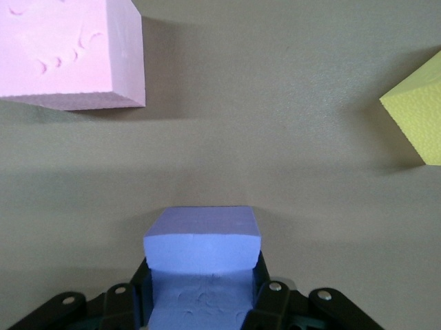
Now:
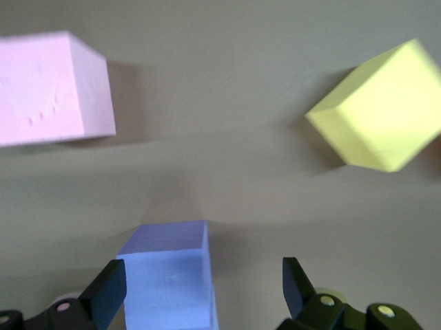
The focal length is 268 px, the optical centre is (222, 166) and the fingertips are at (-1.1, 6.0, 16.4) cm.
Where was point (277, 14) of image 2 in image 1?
out of view
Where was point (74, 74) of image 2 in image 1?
[106, 10]
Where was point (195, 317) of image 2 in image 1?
out of view
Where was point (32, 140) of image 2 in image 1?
[44, 93]
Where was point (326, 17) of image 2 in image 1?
out of view
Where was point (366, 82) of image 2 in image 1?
out of view
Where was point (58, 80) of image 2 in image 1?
[85, 15]
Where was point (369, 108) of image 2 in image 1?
out of view
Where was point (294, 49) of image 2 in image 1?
[370, 18]
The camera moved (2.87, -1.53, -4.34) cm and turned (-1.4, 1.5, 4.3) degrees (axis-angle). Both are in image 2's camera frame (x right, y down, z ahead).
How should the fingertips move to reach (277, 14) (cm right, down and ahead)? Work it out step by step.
Match in image 1: out of view, so can't triangulate
Depth ≈ 22.1 cm
Right of the camera ≈ 4.6 cm
Down from the camera ≈ -12.7 cm
From the fingertips = (right, down, depth) − fingertips = (4.6, -12.7, 22.1) − (-1.1, 6.0, 16.4) = (5.7, -18.7, 5.7) cm
Is that point where the fingertips would close? no
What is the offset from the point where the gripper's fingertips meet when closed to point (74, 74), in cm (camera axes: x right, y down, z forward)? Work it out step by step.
Match in image 1: (106, 10)
Lens distortion: small
Without the rotation = (106, 10) rotated by (1.4, -1.5, -4.3) degrees = (84, 9)
Parallax in y = 9 − 74 = -65 px
Pixels from centre = 9 − 166 = -157 px
Depth = (focal length × move down − pixels from centre × move ahead) / parallax = (268 × (-1.53) − (-157) × (-4.34)) / (-65) = (-410.04 − 681.38) / (-65) = -1091.42 / (-65) = 16.8 cm
Right of the camera = (x − centre x) × depth / focal length = (74 − 222) × 16.8 / 268 = -9.3 cm
Down from the camera = (y − centre y) × depth / focal length = (74 − 166) × 16.8 / 268 = -5.8 cm
From the fingertips = (right, down, depth) − fingertips = (-9.3, -5.8, 16.8) − (-1.1, 6.0, 16.4) = (-8.2, -11.8, 0.4) cm
Is that point where the fingertips would close? no
